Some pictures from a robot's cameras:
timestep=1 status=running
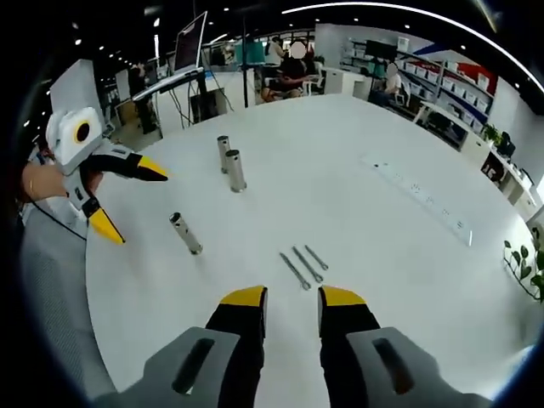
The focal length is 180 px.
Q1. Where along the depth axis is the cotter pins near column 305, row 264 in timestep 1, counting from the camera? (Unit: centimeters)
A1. 19.3 cm

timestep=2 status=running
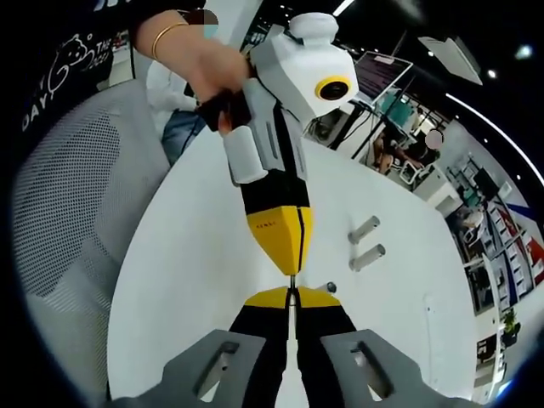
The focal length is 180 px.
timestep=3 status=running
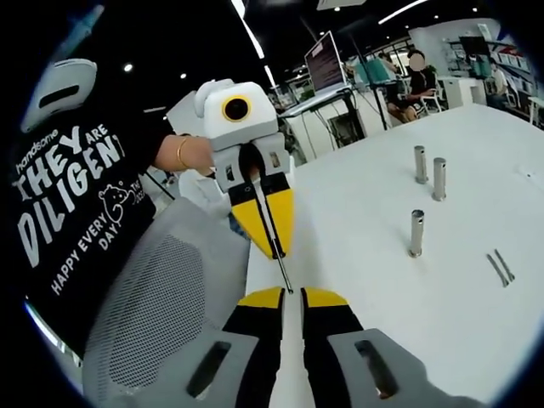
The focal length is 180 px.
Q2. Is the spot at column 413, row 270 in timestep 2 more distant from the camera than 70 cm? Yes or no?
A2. no

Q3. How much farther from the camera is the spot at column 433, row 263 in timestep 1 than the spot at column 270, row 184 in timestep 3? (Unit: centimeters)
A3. 3.7 cm

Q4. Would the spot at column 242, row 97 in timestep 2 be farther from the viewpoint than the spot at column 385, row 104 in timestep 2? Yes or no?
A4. no

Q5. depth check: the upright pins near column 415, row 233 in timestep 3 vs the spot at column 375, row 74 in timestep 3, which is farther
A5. the spot at column 375, row 74 in timestep 3

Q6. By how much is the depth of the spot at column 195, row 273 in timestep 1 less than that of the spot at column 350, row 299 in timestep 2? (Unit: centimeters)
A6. 5.6 cm

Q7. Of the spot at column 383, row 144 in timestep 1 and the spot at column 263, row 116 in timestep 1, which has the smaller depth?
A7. the spot at column 383, row 144 in timestep 1

